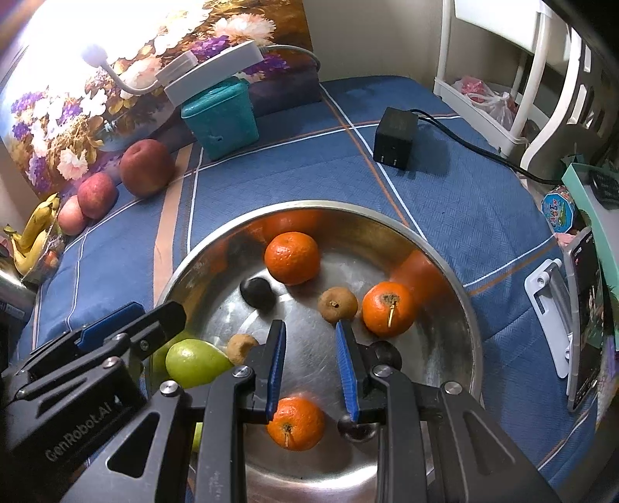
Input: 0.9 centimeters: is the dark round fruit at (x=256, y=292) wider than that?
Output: Yes.
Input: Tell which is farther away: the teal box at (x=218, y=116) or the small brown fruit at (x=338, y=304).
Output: The teal box.
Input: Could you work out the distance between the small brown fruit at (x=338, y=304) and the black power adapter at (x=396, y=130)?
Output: 17.4 centimeters.
